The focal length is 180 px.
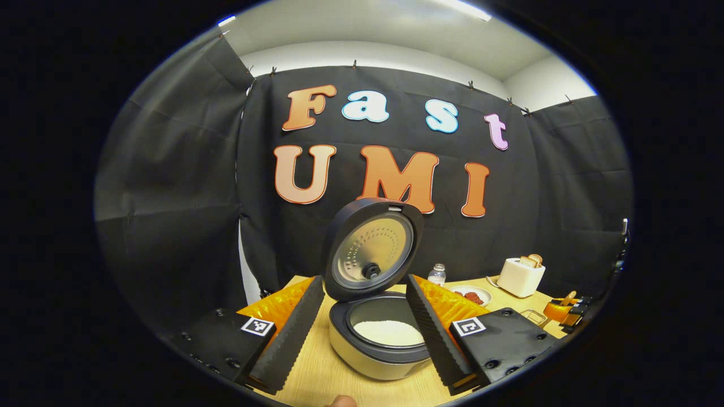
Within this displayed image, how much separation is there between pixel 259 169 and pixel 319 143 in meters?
0.35

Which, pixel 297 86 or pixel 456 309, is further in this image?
pixel 297 86

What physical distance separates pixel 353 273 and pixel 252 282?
0.86 metres

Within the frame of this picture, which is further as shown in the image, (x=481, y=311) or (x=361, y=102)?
(x=361, y=102)

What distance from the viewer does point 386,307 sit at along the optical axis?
1.141ft

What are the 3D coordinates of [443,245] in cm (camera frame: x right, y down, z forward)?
(37.8, 20.1, 75.7)

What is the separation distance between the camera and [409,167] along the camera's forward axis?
2.417ft

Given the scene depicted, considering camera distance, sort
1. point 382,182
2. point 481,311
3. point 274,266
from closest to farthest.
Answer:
point 481,311, point 382,182, point 274,266

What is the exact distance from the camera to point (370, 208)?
27.8 cm

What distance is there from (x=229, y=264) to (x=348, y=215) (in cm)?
82.6

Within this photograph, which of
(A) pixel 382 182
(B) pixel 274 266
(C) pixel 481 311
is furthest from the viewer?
(B) pixel 274 266

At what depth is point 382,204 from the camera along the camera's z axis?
28.6cm

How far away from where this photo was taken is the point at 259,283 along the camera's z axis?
83.3 cm

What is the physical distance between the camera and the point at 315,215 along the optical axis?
0.78m

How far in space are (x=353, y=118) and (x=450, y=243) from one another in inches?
31.51

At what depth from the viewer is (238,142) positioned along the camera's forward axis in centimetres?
75.4

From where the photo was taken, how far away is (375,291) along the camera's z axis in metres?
0.35

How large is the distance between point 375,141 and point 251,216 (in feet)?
2.42

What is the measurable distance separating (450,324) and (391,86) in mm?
1052

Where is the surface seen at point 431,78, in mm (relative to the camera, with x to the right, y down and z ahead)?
(414, -862, 746)

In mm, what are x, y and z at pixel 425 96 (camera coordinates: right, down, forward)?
(333, -656, 744)

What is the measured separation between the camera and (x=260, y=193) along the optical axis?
80.3cm

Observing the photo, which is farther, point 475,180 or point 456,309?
point 475,180
